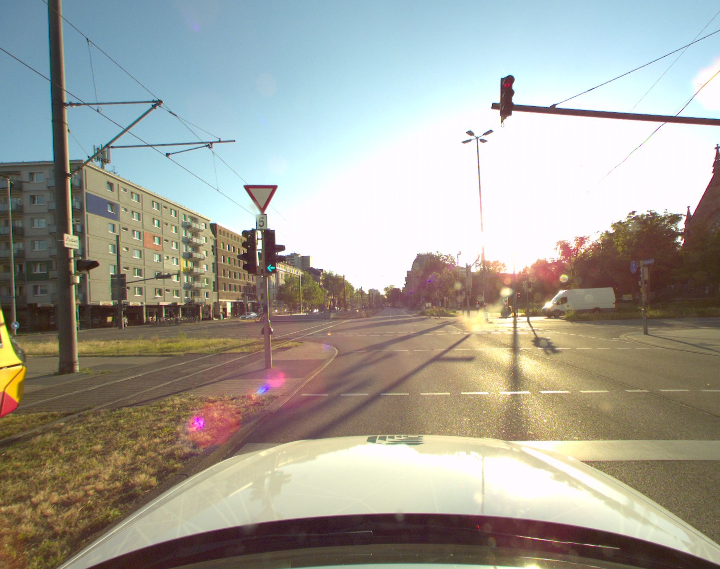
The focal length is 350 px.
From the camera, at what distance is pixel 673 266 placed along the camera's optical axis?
46.7 metres

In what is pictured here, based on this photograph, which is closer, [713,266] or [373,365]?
[373,365]

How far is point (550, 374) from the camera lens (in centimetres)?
688

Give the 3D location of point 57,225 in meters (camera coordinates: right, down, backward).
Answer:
(-7.76, -1.49, -9.81)

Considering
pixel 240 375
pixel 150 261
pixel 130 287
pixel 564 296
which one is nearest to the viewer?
pixel 240 375

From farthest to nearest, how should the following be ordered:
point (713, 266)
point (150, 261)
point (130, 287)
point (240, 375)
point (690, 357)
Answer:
1. point (150, 261)
2. point (130, 287)
3. point (713, 266)
4. point (690, 357)
5. point (240, 375)

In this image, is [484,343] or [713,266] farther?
[713,266]

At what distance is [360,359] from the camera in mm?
9904

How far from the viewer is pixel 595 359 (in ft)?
28.3

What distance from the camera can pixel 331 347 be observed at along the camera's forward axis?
498 inches

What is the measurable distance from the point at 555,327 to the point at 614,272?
43310 millimetres

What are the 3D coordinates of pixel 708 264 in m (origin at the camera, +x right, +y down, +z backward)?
(43.31, -2.53, -39.36)

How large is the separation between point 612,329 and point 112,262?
5795 centimetres

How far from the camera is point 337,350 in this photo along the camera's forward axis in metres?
12.1

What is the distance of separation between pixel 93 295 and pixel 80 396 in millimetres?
49455

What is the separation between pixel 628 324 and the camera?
20.3m

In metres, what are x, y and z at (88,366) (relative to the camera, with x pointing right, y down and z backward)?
(-7.75, 2.37, -10.61)

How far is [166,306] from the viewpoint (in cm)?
6456

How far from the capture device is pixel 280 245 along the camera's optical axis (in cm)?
906

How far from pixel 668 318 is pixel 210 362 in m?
29.8

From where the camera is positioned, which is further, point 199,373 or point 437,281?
point 437,281

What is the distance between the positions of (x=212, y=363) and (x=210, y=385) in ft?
12.1

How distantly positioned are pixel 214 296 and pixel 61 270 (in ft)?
233
